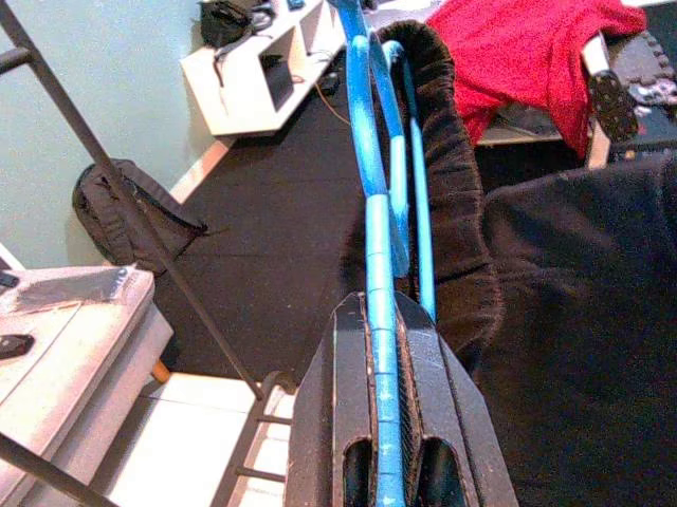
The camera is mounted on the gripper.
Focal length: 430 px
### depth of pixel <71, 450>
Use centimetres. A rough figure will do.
81 centimetres

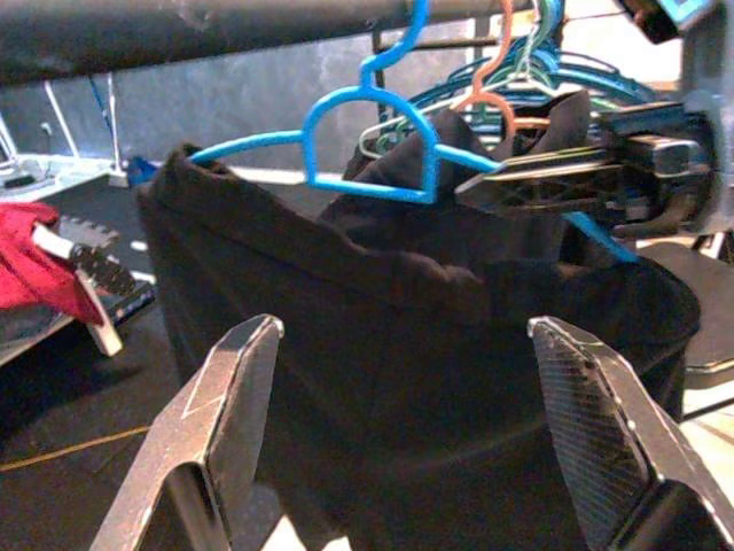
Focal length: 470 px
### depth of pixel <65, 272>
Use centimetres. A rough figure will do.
106 centimetres

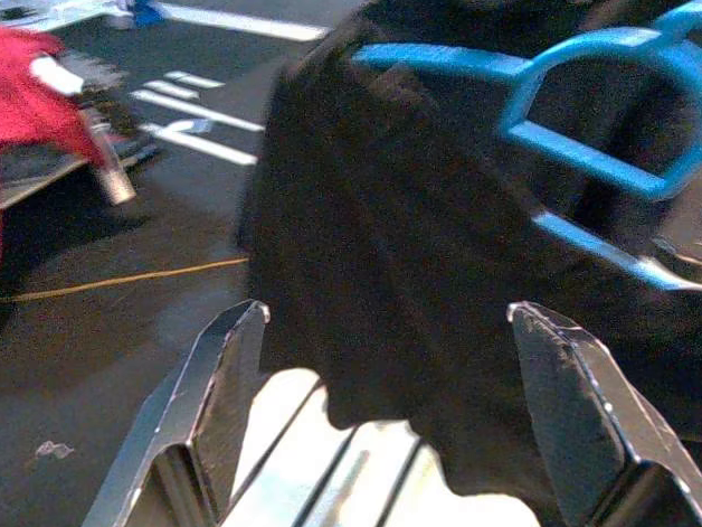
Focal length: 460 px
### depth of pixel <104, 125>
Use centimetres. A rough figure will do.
104 centimetres

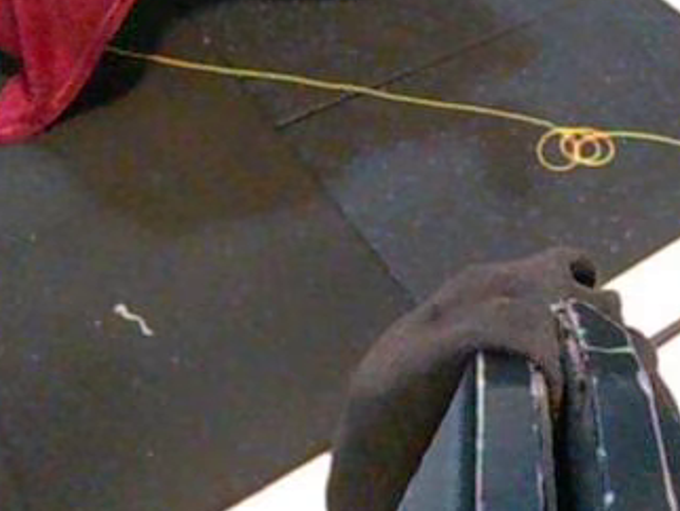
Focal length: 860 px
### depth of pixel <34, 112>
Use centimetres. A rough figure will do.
121 centimetres

